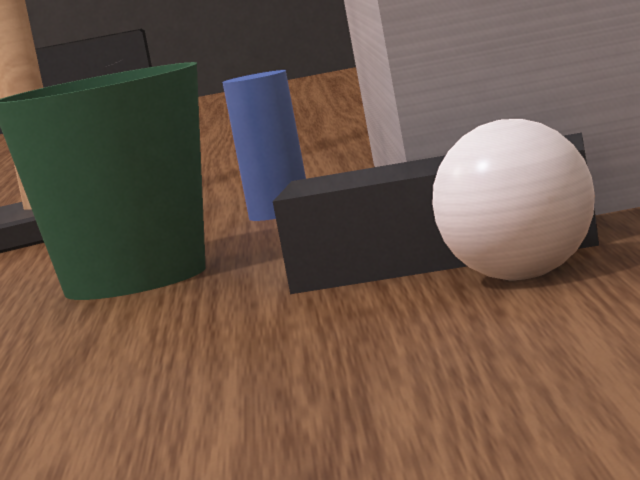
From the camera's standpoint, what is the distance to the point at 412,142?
2.460 feet

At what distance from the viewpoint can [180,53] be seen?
434.2cm

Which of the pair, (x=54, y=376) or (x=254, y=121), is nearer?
(x=54, y=376)

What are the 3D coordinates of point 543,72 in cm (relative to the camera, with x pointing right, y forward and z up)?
(9.0, 74.7, 6.8)

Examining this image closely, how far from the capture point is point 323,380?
22.11 inches

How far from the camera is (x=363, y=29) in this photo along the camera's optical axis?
889mm

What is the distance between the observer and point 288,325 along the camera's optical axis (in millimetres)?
652

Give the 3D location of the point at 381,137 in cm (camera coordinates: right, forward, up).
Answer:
(3.0, 91.2, 5.0)

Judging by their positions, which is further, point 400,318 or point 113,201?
point 113,201

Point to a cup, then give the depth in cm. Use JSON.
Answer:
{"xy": [113, 177], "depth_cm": 76.1}

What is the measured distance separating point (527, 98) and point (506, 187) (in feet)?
0.43

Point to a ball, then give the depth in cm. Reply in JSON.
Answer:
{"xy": [513, 199], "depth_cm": 62.5}

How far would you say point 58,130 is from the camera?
0.76 metres

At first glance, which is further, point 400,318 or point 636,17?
point 636,17

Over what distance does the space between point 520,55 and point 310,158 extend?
405 mm

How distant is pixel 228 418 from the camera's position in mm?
537

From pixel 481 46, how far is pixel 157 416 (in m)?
0.26

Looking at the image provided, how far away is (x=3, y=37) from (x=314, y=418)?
535 millimetres

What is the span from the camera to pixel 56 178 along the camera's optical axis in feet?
2.51
